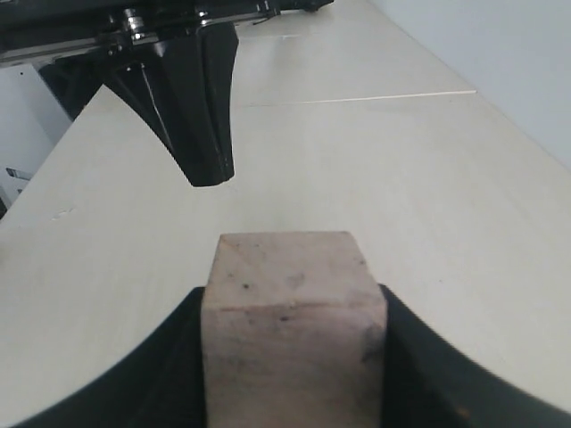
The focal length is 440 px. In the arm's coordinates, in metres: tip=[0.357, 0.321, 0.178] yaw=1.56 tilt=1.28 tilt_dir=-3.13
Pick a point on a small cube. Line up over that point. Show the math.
Small cube: at (293, 334)
Spot straight below the gripper: (289, 320)
Offset right in the image ≈ 0.002 m
Offset up in the image ≈ -0.022 m
Image right, in the arm's axes = (cos(yaw), sin(yaw)) = (cos(1.56), sin(1.56)) = (0.011, 1.000)
Image up, in the arm's axes = (-sin(yaw), cos(yaw)) = (-1.000, 0.011)
Move = offset right · image right + offset up · image up = 0.002 · (0.011, 1.000) + (-0.022) · (-1.000, 0.011) = (0.022, 0.002) m
New position = tip + move = (0.357, 0.321) + (0.022, 0.002) = (0.379, 0.323) m
Length of the move = √(0.022² + 0.002²) = 0.022 m
Already lined up (within 0.02 m)? 0.022 ≥ 0.02, so no
